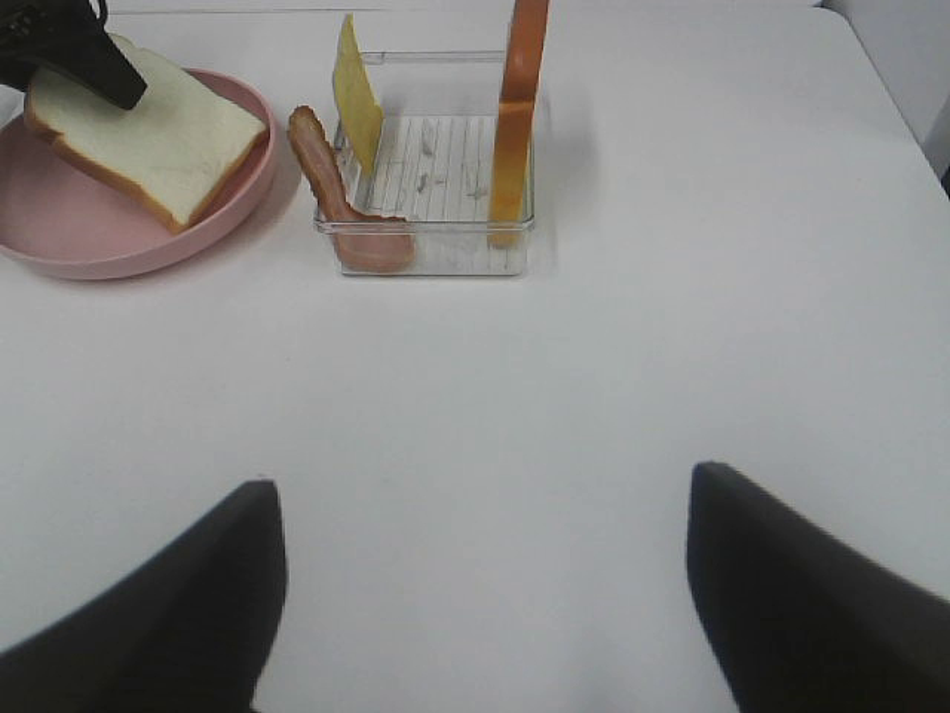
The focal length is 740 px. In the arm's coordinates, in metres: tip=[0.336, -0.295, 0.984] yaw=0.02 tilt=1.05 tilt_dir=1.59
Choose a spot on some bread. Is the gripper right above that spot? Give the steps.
Bread: pixel (169, 152)
Going straight down, the gripper lands: below the image
Gap right in the image ≈ -0.187 m
Gap up in the image ≈ 0.344 m
Image right, in the arm's axes = (cos(yaw), sin(yaw)) = (cos(0.02), sin(0.02)) = (1.000, 0.020)
Image up, in the arm's axes = (-sin(yaw), cos(yaw)) = (-0.020, 1.000)
Move = gap right · image right + gap up · image up = -0.187 · (1.000, 0.020) + 0.344 · (-0.020, 1.000) = (-0.194, 0.340) m
Target = tip + move = (0.336, -0.295) + (-0.194, 0.340) = (0.142, 0.045) m
Length of the move = √((-0.194)² + 0.340²) = 0.391 m
Lined up (within 0.02 m)? 0.391 ≥ 0.02, so no
